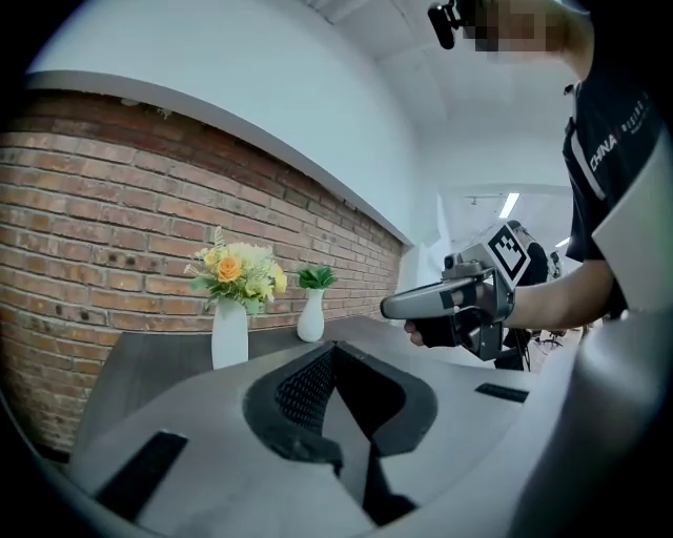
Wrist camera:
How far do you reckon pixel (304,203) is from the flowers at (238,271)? ~55.1 cm.
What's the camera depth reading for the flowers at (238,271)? ~22.3 cm.
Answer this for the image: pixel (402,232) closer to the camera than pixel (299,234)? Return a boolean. False
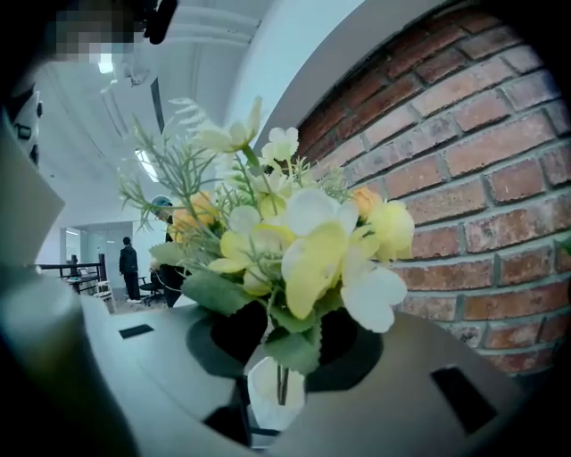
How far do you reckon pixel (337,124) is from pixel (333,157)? ~9.3 cm.
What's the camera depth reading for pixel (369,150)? ~24.1 cm.
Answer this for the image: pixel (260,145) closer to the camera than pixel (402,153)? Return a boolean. False
